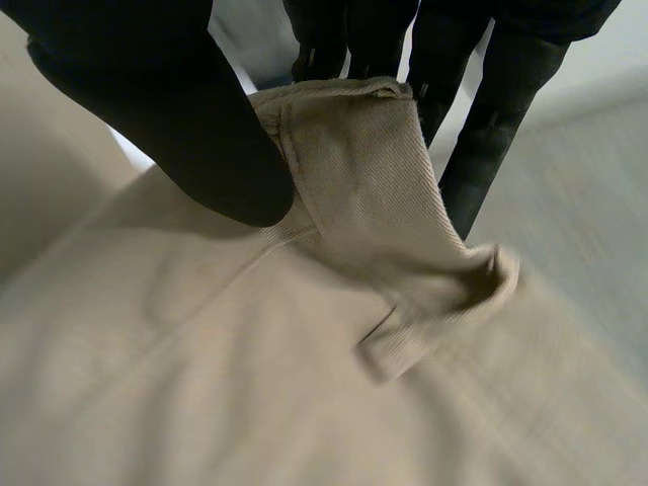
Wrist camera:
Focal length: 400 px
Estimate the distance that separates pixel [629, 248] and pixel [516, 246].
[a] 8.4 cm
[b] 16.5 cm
b
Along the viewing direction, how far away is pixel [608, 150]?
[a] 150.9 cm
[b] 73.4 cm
b
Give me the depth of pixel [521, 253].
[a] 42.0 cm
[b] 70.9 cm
b
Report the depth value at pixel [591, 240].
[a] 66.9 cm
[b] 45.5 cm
a
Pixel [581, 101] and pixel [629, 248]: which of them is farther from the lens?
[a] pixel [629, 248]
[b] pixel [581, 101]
b
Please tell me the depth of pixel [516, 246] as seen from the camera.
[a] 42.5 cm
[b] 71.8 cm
b
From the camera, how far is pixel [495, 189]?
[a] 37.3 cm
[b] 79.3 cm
b
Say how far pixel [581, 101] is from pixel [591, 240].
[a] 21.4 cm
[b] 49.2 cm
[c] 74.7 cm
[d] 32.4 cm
d
